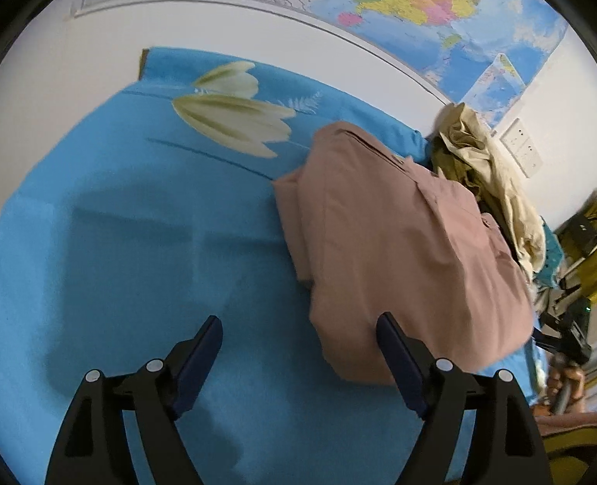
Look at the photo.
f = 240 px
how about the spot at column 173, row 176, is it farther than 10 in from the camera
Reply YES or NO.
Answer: NO.
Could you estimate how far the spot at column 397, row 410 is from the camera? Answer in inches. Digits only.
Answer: 5.2
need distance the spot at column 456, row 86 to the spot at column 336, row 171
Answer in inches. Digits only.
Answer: 16.2
